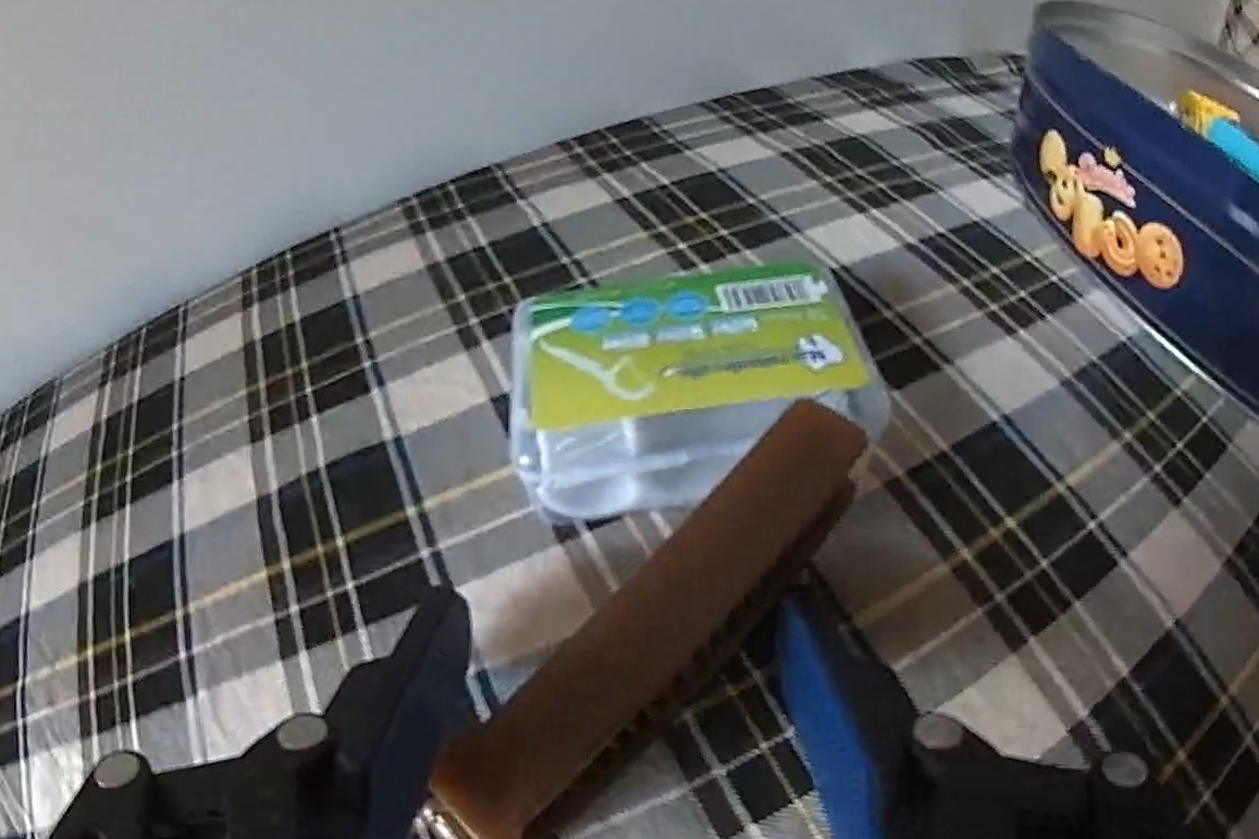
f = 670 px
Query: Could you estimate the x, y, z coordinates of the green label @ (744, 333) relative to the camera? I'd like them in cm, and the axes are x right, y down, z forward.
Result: (2.7, -2.2, 14.0)
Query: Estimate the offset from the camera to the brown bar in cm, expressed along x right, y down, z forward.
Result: (-1.5, 5.0, 8.9)
